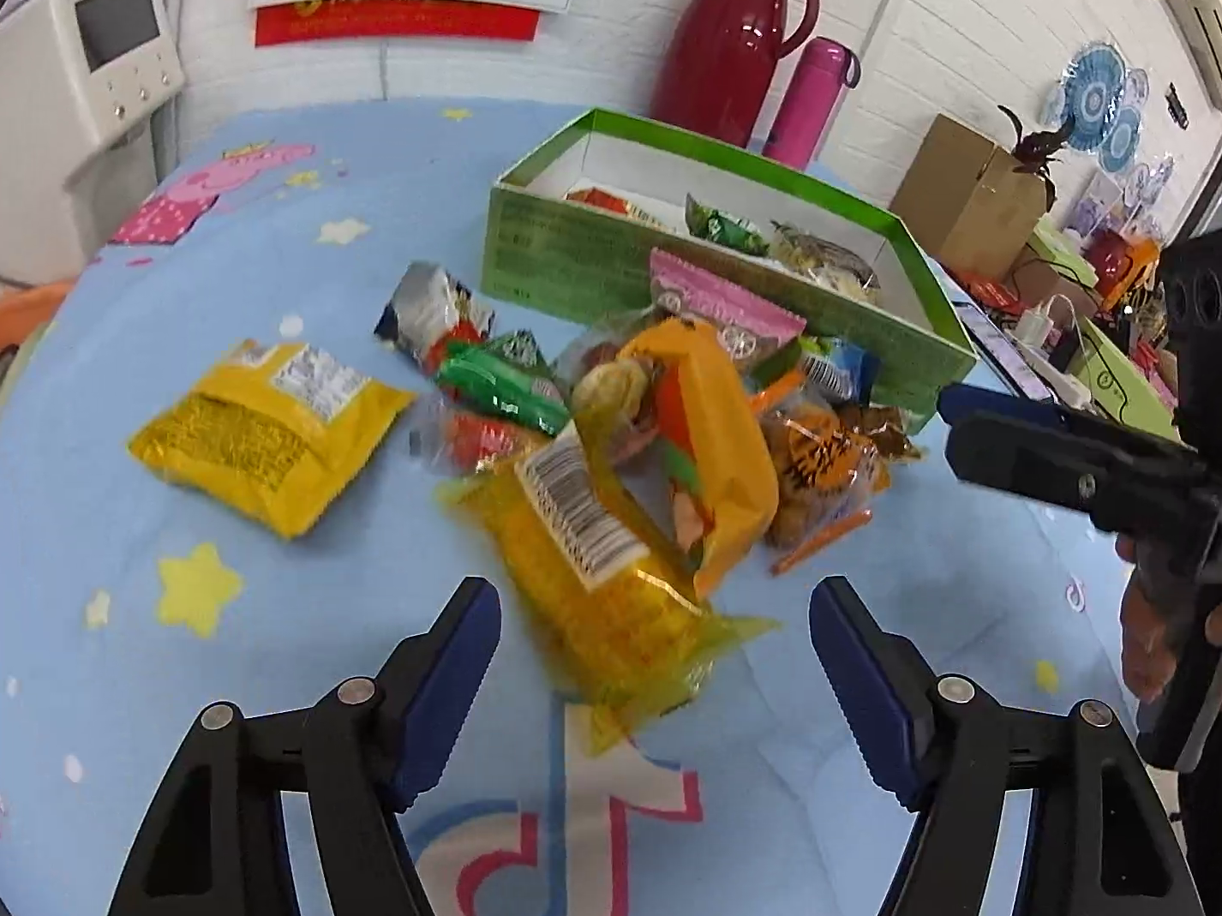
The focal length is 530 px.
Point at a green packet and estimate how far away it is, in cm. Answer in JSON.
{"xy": [493, 386], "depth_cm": 19.1}
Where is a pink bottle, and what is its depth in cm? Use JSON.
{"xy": [826, 69], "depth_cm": 49.8}
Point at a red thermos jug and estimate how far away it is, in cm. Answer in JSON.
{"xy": [727, 50], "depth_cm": 47.4}
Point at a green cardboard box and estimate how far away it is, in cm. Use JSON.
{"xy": [565, 259], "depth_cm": 25.3}
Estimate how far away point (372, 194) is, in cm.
32.9
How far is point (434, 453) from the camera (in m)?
0.205
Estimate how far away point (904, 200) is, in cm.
82.1
